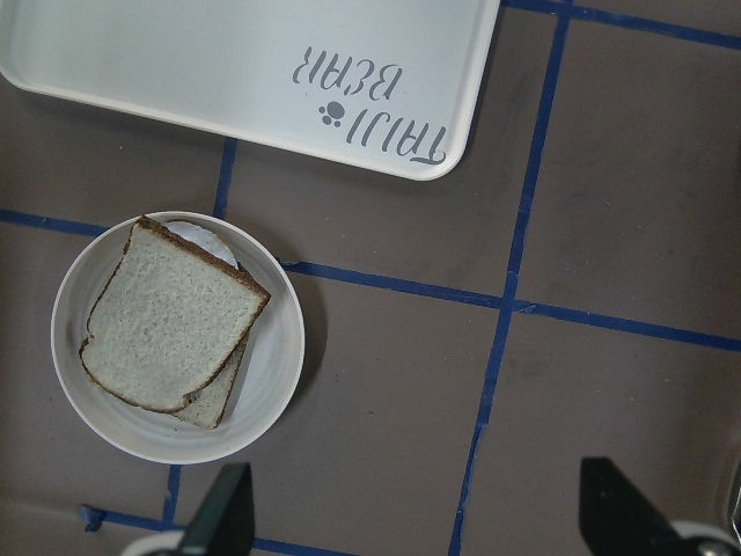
camera range to the bread seen at (174, 313):
401 mm.
the bread seen at (174, 313) span across:
105 mm.
